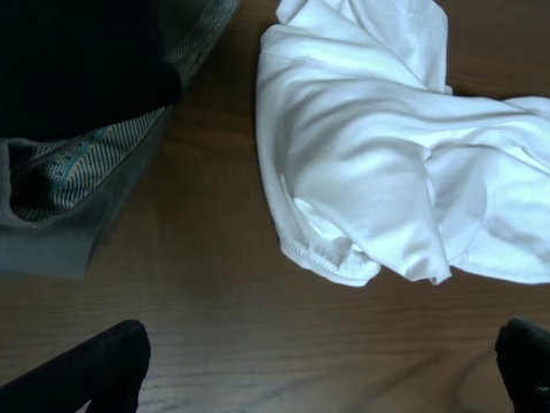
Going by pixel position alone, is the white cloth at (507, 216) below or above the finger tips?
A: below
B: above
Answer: B
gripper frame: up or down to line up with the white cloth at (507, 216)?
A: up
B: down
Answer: B
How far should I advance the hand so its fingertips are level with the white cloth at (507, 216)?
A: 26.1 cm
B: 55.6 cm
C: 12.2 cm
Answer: A
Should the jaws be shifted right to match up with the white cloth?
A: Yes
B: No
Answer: A
